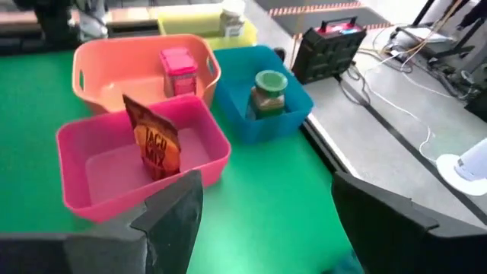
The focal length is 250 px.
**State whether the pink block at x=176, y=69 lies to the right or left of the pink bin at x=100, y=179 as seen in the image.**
Right

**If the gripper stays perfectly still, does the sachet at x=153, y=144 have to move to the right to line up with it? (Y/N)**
Y

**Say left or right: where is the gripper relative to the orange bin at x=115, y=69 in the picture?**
Right

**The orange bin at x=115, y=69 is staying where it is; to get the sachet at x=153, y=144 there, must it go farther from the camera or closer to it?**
Farther

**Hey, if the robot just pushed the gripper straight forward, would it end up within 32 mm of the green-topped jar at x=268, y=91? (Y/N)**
Y

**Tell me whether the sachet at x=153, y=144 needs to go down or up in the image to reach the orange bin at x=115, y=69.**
Up

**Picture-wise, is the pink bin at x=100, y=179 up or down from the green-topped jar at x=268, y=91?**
Down

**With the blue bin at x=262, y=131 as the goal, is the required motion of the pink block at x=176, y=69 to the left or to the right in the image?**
Right

